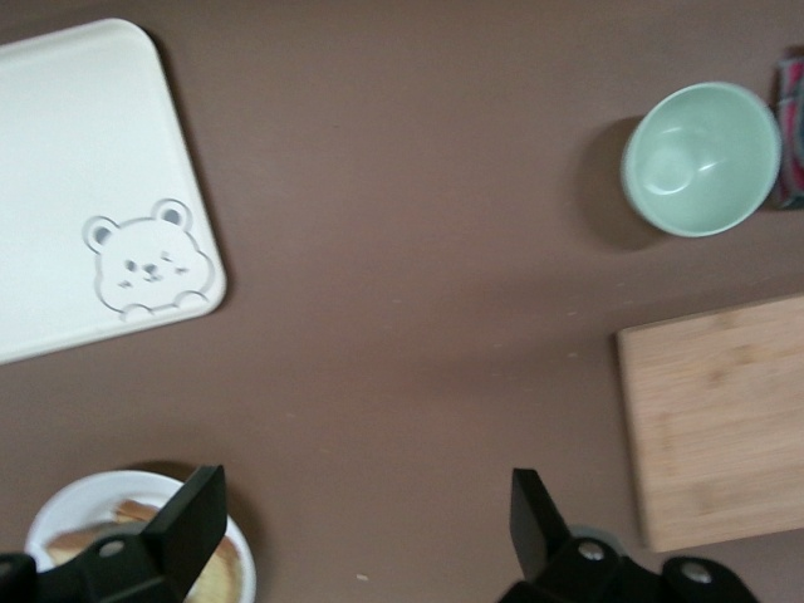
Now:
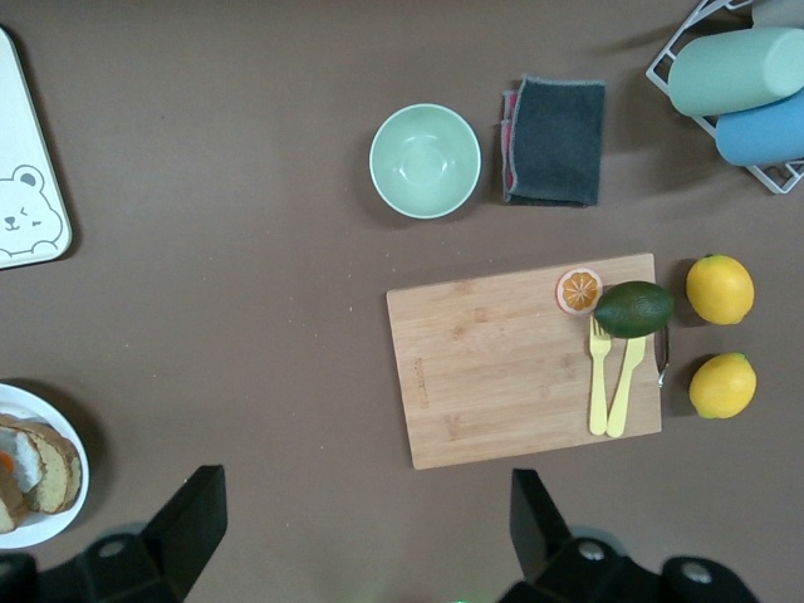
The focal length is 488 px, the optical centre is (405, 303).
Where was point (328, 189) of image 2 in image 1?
[546, 204]
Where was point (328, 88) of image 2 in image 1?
[547, 76]
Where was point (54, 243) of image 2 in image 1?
[204, 293]
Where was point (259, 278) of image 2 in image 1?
[457, 322]
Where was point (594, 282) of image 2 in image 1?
out of view
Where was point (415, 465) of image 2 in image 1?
[657, 547]
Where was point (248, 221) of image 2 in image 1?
[443, 252]
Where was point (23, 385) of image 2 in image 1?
[164, 470]
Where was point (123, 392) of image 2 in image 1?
[286, 472]
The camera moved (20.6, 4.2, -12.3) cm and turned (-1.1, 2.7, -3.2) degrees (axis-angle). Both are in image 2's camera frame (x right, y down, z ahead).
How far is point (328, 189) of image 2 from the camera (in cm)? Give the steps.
Match in image 1: (546, 204)
Lens distortion: small
Without the rotation = (546, 204) rotated by (1.1, -2.7, 3.2) degrees = (527, 203)
Shift in x = 527 − 328 = 199 px
Pixels from centre = 527 − 405 = 122 px
Depth = (focal length × move right − pixels from centre × move ahead) / shift = (488 × 20.6 − 122 × (-12.3)) / 199 = (10052.8 − (-1500.6)) / 199 = 11553.4 / 199 = 58.1 cm
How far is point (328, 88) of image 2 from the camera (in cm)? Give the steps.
Match in image 1: (547, 76)
Lens distortion: small
Without the rotation = (547, 76) rotated by (1.1, -2.7, 3.2) degrees = (536, 75)
Shift in x = 536 − 328 = 208 px
Pixels from centre = 536 − 405 = 131 px
Depth = (focal length × move right − pixels from centre × move ahead) / shift = (488 × 20.6 − 131 × (-12.3)) / 208 = (10052.8 − (-1611.3)) / 208 = 11664.1 / 208 = 56.1 cm
